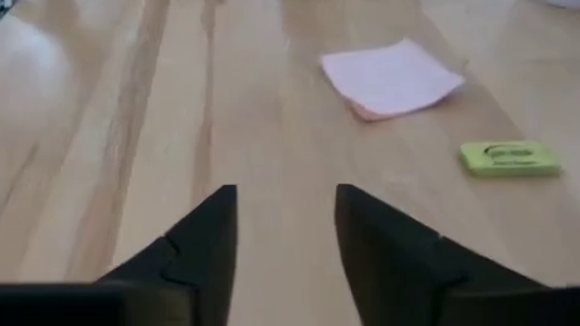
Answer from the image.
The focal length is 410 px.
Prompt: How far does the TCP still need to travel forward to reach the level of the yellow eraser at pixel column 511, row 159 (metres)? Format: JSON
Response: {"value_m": 0.104}

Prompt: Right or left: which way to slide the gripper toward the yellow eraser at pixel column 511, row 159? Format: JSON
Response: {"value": "right"}

